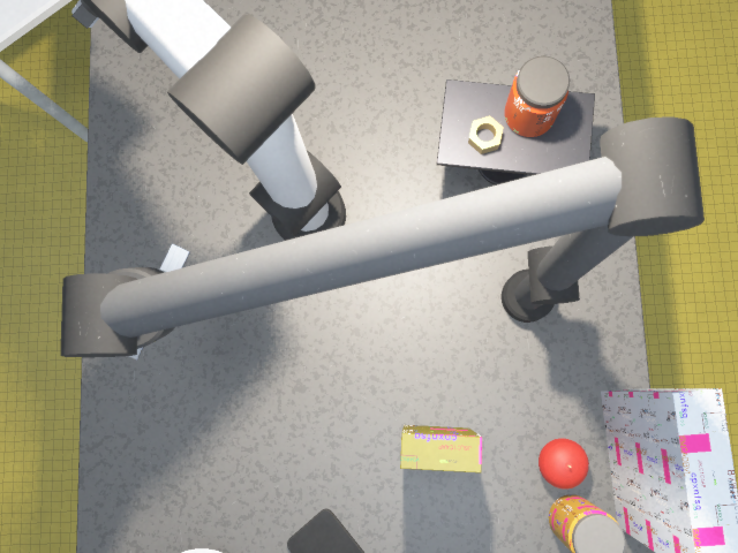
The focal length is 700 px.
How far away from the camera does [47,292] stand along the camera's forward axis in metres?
1.688

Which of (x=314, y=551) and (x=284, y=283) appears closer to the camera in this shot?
(x=284, y=283)

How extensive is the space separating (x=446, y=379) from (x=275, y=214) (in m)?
0.334

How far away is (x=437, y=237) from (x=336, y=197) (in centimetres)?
55.8

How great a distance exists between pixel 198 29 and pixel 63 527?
140.3 centimetres

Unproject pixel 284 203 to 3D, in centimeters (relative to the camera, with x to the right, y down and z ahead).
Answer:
(-10.0, -8.6, 82.9)

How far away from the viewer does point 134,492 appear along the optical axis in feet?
3.198

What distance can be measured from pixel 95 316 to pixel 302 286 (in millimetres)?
162

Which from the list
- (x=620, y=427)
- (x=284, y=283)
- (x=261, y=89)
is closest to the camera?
(x=284, y=283)

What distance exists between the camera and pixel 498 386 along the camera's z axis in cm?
96.6

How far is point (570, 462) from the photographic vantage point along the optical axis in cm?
88.7

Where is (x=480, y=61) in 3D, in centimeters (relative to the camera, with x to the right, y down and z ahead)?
(16.6, -32.0, 104.2)

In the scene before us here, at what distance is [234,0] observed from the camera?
108.2 centimetres

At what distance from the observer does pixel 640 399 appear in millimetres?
788

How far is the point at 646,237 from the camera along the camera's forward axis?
1.618 m

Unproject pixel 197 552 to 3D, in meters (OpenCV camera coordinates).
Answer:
(-0.229, 0.369, 0.942)

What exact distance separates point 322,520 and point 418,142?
1.799ft

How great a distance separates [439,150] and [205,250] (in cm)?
37.3

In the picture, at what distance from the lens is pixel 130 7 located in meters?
0.600

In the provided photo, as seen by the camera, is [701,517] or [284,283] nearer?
[284,283]

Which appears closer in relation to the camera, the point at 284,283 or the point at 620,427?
the point at 284,283

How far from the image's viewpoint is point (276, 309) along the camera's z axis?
1.002m

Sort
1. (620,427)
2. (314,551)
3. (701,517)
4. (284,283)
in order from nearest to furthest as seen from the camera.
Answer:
(284,283) → (701,517) → (620,427) → (314,551)
